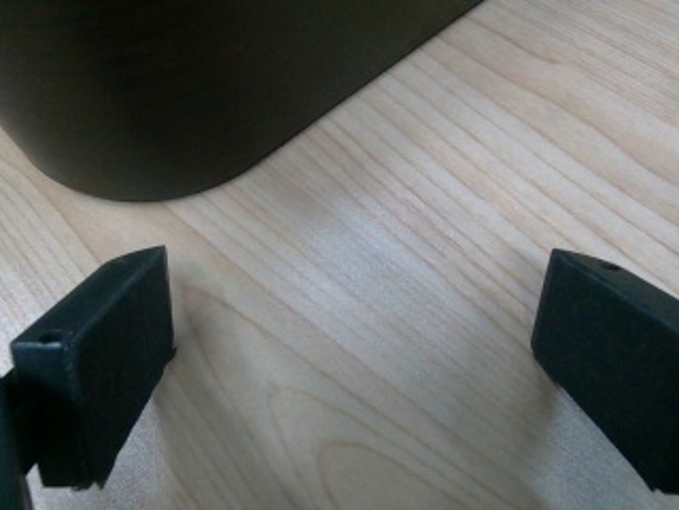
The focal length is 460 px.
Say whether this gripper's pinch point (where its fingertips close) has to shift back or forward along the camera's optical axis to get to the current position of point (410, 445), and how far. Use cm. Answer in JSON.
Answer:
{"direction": "back", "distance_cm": 2.1}

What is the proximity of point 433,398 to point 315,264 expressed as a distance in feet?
0.13

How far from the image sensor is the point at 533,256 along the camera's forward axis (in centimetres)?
11.4

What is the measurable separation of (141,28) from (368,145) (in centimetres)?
6.7

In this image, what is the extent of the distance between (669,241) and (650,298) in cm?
5.6

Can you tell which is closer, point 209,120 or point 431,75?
point 209,120

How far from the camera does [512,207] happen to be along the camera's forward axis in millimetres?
120

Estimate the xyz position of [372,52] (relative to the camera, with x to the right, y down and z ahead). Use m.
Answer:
(0.009, -0.055, 0.126)

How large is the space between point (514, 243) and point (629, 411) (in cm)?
5.0

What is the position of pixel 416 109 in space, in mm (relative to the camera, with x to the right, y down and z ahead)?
(22, -42, 134)

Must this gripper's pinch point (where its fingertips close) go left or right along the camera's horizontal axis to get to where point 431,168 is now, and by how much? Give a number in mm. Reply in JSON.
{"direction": "right", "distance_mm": 23}

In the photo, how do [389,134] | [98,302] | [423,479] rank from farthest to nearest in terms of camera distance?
[389,134] > [423,479] > [98,302]

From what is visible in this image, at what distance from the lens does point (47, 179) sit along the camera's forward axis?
4.58 inches

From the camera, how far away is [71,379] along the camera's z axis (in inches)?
2.18

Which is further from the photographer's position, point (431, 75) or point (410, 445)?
point (431, 75)

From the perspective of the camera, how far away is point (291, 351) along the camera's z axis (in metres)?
0.10

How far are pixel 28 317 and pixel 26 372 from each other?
2.11 inches

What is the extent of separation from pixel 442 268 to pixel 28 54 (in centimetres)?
9.3

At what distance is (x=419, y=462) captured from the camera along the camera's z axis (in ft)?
0.30

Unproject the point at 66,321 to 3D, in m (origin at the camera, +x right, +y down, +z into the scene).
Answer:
(-0.036, 0.009, 0.059)

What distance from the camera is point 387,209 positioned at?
0.12 metres

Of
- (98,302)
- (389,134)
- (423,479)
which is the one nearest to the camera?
(98,302)

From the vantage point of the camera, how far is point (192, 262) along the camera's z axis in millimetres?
108

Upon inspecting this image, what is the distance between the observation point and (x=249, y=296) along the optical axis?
0.10 meters

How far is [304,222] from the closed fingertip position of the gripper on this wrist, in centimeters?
1.8

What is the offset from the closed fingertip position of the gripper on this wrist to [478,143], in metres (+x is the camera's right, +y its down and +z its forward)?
(0.037, -0.037, 0.016)
